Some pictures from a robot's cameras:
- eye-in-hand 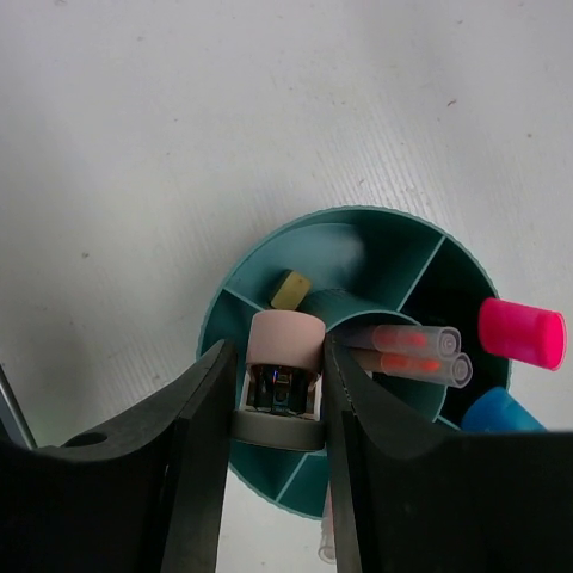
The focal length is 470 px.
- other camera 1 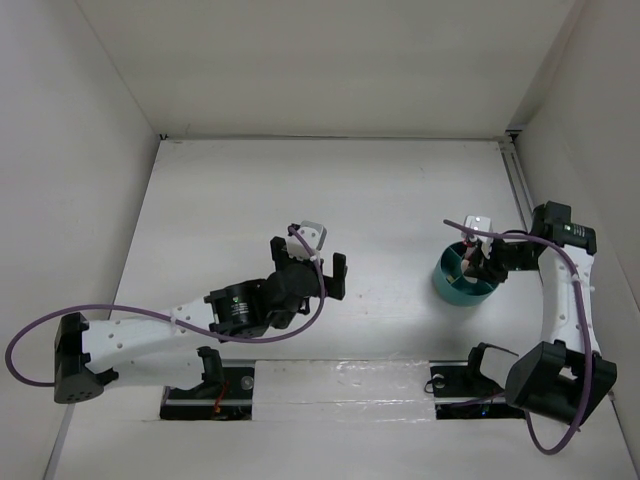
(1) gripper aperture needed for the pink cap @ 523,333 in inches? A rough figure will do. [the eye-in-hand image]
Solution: About 1 inch
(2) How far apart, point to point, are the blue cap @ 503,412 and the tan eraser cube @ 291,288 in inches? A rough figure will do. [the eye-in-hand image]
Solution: About 5 inches
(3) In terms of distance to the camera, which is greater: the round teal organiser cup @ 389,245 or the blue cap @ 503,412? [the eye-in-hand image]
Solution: The round teal organiser cup
